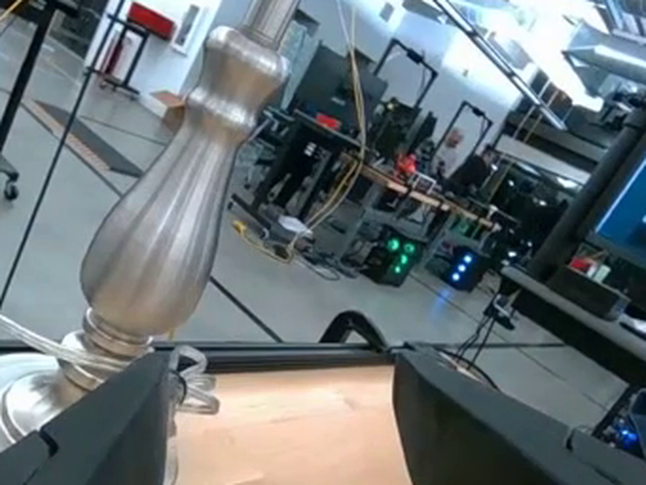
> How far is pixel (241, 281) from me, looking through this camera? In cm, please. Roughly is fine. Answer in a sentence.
Seen from the camera, pixel (241, 281) lies at a depth of 362 cm.
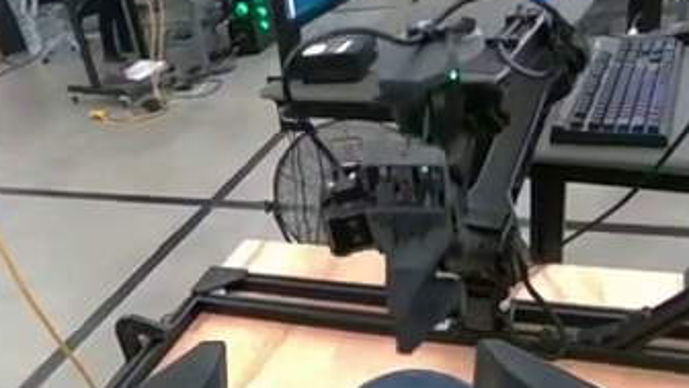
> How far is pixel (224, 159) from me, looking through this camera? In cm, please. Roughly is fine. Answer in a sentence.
Seen from the camera, pixel (224, 159) lies at a depth of 357 cm.
